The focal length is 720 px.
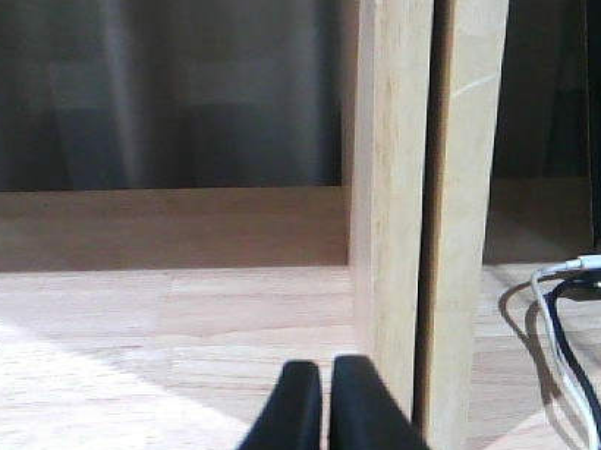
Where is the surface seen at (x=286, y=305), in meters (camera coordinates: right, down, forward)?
(-0.008, 0.047, 0.422)

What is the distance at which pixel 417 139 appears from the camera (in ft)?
0.79

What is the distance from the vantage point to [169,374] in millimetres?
370

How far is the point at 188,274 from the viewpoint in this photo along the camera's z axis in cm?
45.8

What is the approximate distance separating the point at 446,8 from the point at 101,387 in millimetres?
248

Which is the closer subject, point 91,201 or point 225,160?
point 91,201

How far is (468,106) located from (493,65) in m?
0.01

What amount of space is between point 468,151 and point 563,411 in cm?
16.2

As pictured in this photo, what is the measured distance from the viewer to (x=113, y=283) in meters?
0.45

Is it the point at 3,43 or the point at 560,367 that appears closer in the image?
the point at 560,367

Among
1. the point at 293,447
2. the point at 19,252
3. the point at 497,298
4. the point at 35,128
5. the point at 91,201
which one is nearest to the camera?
the point at 293,447

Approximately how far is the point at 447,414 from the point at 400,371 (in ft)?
0.12

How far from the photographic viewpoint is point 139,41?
23.61 inches

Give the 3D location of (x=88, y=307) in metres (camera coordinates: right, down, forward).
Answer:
(-0.122, 0.048, 0.428)

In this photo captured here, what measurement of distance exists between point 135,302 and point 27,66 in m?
0.28

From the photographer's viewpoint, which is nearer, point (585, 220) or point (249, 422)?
point (249, 422)

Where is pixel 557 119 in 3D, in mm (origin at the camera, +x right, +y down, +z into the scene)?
(219, -90, 613)

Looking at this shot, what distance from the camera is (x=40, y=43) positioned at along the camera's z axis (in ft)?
1.98

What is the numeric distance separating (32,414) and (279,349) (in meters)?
0.12

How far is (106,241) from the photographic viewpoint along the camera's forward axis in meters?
0.50

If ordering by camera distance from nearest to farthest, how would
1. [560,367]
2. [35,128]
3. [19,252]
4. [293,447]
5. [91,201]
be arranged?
1. [293,447]
2. [560,367]
3. [19,252]
4. [91,201]
5. [35,128]

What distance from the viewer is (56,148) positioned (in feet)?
2.12

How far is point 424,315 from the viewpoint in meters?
0.28
